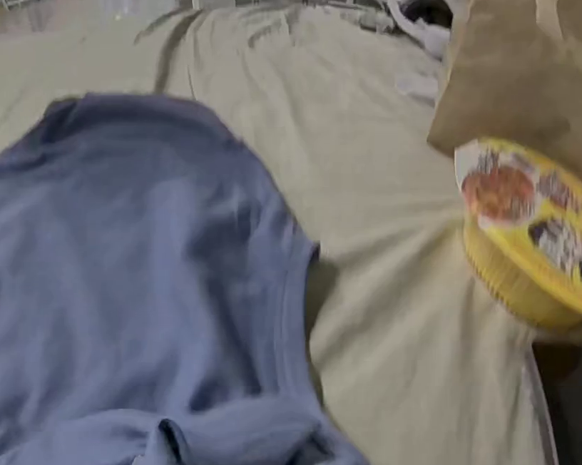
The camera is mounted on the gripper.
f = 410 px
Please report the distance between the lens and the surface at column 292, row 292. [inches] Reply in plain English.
In camera coordinates, the surface at column 292, row 292 has a depth of 9.9 inches.
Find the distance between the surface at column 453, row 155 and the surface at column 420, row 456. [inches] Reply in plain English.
The distance from the surface at column 453, row 155 to the surface at column 420, row 456 is 13.0 inches.
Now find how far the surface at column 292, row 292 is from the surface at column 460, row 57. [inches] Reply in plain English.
A string stretched from the surface at column 460, row 57 to the surface at column 292, row 292 would measure 11.5 inches.
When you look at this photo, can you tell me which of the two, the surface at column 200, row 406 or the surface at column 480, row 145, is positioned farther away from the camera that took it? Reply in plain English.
Of the surface at column 200, row 406 and the surface at column 480, row 145, the one sitting further away is the surface at column 480, row 145.
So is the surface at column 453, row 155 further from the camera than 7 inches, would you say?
yes
